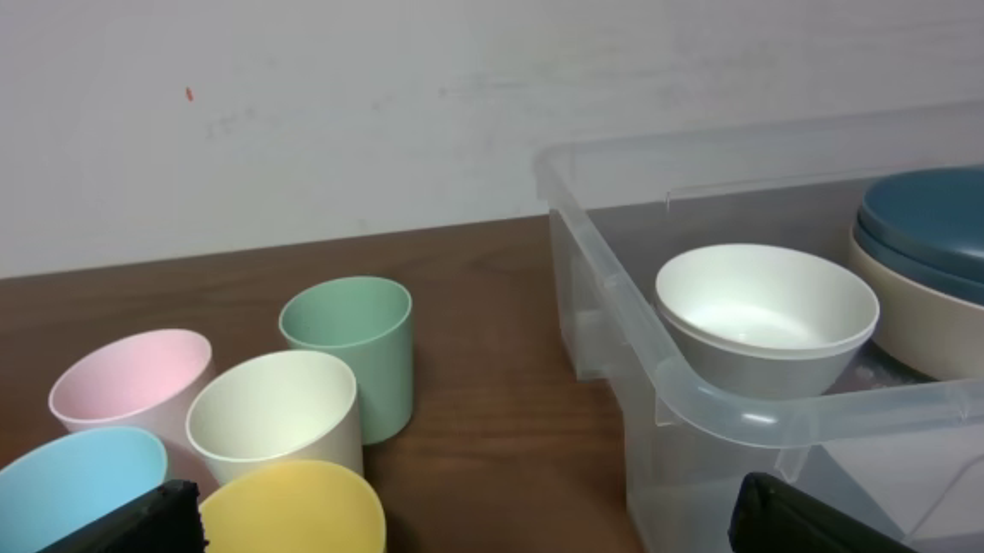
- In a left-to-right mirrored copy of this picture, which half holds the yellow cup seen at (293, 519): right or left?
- right
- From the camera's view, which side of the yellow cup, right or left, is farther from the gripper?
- left
